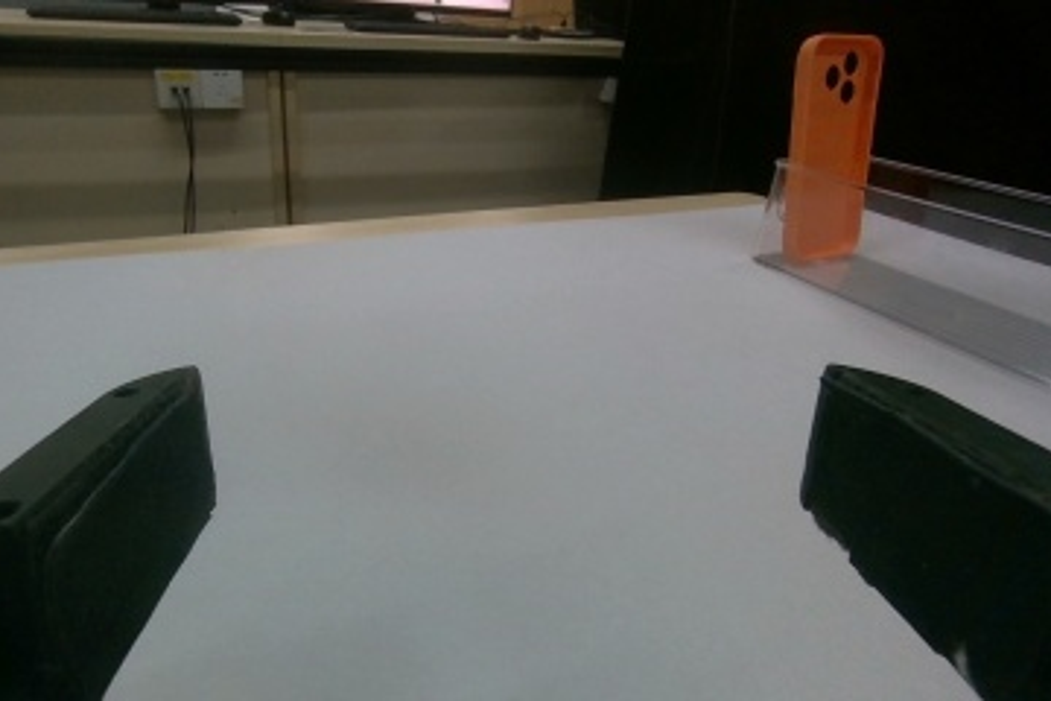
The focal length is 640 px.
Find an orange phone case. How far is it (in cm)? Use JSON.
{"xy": [842, 56], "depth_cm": 44.0}
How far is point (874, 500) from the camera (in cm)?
8.0
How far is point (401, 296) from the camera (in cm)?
37.5
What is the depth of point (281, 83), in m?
1.397
